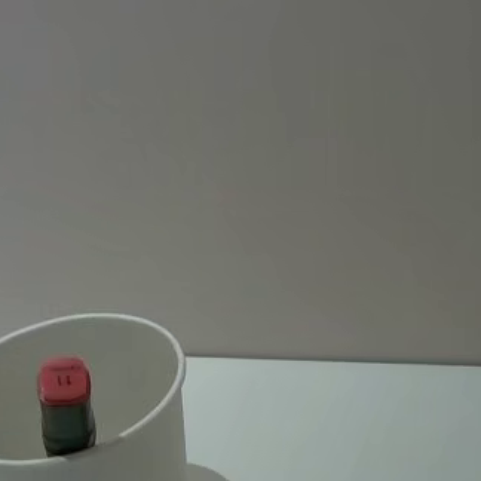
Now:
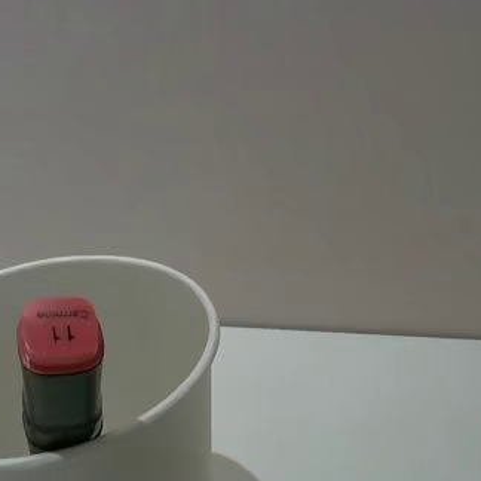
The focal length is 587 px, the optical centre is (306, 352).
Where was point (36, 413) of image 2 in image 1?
[48, 429]
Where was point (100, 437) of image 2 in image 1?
[94, 446]
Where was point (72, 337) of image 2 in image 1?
[69, 383]
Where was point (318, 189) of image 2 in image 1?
[275, 244]
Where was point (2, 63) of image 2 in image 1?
[19, 154]
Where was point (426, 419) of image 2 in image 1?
[367, 431]
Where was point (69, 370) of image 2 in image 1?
[68, 402]
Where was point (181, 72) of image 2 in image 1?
[160, 157]
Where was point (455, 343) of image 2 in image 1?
[398, 367]
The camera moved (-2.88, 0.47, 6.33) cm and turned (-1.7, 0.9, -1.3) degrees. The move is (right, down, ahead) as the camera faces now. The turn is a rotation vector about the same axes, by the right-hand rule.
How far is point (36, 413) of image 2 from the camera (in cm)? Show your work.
Match in image 1: (48, 429)
Lens distortion: small
With the camera's turn undone = (48, 429) rotated by (1.7, -0.9, 1.3) degrees = (36, 406)
Disparity in y = 406 - 413 = -7 px, too small to triangulate
Depth: about 10.7 cm
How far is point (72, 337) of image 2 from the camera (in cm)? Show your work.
Match in image 1: (69, 383)
Lens distortion: small
With the camera's turn undone = (69, 383) rotated by (1.7, -0.9, 1.3) degrees = (58, 360)
Disparity in y = 360 - 337 = 23 px
Pixels from centre = 360 - 352 = 8 px
Depth = (focal length * move down - pixels from centre * move ahead) / disparity = (587 * 0.47 - 8 * 6.33) / 23 = (275.89 - 50.64) / 23 = 225.25 / 23 = 9.8 cm
